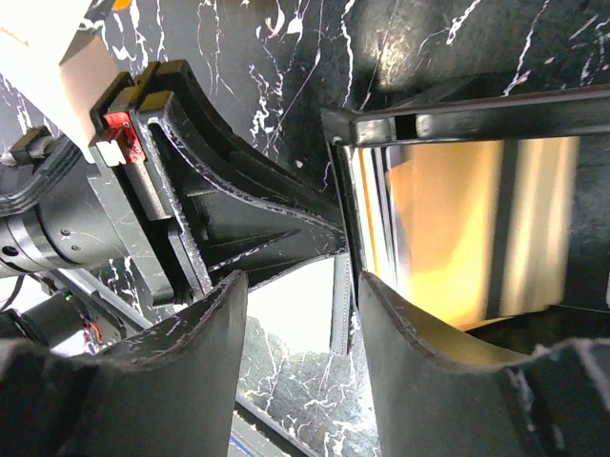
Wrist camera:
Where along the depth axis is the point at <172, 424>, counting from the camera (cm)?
6.5 centimeters
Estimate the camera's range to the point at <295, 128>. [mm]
217 millimeters
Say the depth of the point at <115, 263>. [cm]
43.0 centimeters
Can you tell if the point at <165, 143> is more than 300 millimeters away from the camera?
no
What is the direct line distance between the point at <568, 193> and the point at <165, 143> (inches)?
6.4 inches
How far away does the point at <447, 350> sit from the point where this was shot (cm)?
7.2 centimeters
